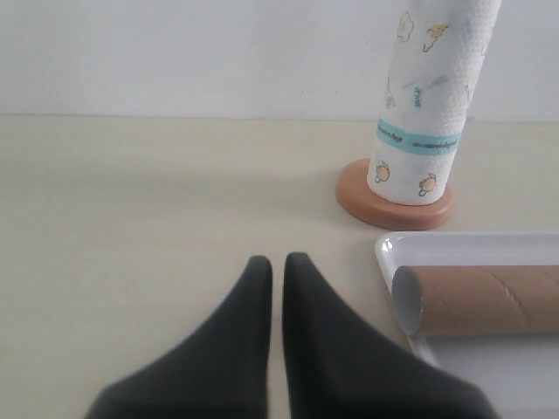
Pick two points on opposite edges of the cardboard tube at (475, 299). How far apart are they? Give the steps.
Physical size ≈ 4.8 cm
Opposite edges: (475, 266), (475, 335)
Apparent size = 335 - 266 = 69 px
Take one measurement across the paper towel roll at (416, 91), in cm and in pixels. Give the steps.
Physical size ≈ 7.3 cm
Opposite edges: (387, 83), (468, 107)
Apparent size = sqrt((468 - 387)^2 + (107 - 83)^2) = 84 px
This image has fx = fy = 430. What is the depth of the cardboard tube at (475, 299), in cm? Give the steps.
Depth = focal length * physical size / apparent size = 430 * 4.8 / 69 = 29.9 cm
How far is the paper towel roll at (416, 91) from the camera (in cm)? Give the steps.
Depth = focal length * physical size / apparent size = 430 * 7.3 / 84 = 37.4 cm
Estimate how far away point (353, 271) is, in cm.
39.2
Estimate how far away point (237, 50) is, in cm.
62.1
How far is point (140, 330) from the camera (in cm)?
32.8
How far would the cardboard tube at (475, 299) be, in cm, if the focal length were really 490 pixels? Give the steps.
Depth = focal length * physical size / apparent size = 490 * 4.8 / 69 = 34.1 cm
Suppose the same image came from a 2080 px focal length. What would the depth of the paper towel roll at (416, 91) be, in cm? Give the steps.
Depth = focal length * physical size / apparent size = 2080 * 7.3 / 84 = 180.8 cm
